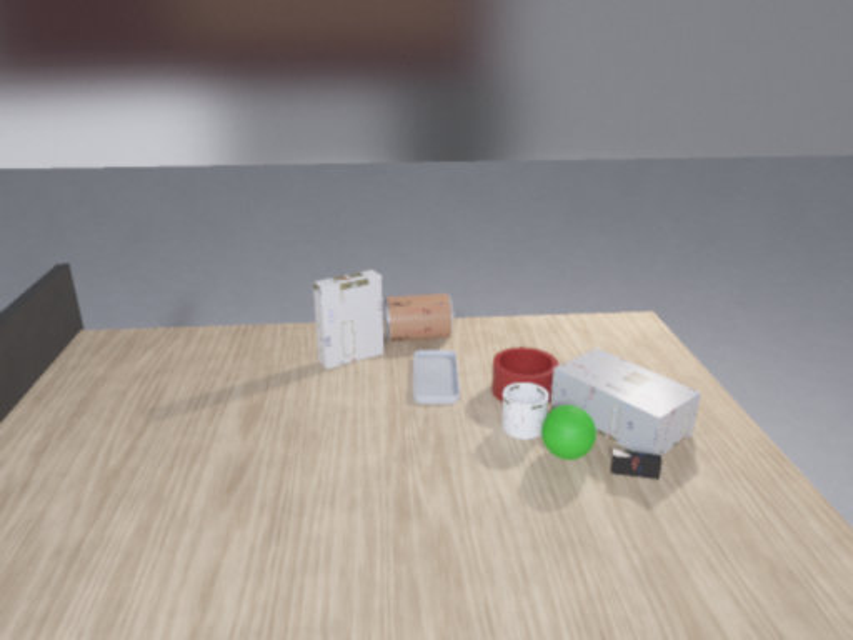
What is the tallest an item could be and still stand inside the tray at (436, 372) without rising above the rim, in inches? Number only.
0.3

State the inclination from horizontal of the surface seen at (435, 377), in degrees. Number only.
0

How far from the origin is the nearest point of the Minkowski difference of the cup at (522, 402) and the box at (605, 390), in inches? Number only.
1.4

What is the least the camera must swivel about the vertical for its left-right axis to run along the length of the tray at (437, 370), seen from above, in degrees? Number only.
90

